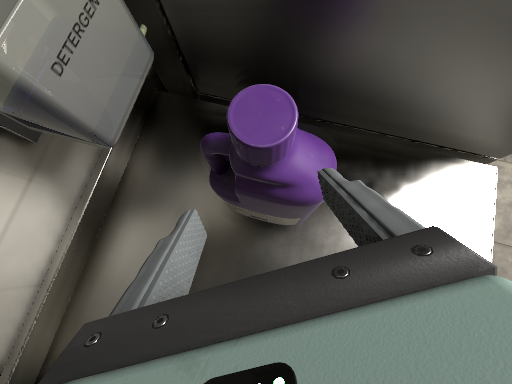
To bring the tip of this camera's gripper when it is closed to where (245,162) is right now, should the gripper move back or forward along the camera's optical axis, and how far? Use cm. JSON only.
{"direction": "forward", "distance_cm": 5.3}

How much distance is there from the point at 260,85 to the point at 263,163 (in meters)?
0.06

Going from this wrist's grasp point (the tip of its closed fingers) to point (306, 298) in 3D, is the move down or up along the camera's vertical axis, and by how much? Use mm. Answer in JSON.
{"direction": "down", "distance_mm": 16}

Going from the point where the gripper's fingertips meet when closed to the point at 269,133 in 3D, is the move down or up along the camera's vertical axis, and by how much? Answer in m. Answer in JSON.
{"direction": "up", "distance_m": 0.054}

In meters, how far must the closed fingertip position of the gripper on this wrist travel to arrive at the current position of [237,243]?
0.29

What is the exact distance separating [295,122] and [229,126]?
0.05 m

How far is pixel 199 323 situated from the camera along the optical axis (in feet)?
0.21

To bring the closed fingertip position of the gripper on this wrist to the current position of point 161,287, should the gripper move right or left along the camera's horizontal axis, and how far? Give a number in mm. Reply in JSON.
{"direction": "left", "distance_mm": 45}

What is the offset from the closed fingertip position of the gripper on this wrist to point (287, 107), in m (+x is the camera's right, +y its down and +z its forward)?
(0.022, -0.075, 0.012)

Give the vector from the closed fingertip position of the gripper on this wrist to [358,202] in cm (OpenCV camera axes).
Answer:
(4.4, -0.4, -6.9)

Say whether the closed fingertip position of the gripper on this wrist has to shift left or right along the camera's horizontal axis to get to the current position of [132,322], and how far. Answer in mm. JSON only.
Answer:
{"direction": "left", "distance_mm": 38}

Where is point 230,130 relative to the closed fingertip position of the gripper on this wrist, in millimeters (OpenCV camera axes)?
(-23, -57, 10)

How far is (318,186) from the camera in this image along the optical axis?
26.2 centimetres

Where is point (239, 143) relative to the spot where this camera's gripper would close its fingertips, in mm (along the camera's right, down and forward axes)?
(-16, -47, 13)

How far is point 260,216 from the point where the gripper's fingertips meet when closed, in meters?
0.22

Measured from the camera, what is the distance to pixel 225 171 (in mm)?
358

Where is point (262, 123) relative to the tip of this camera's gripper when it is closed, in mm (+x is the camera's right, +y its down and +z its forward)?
(2, -62, 10)

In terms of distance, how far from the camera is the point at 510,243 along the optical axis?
1276 mm

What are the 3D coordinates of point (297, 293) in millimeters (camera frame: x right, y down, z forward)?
(10, 25, 63)

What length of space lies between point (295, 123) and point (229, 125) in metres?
0.05
